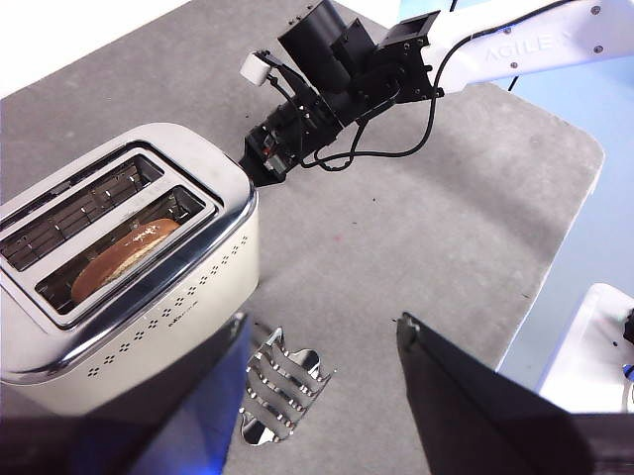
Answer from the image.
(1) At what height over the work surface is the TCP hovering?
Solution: 380mm
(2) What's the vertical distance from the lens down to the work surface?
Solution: 505mm
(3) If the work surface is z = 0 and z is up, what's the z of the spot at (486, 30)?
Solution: 294mm
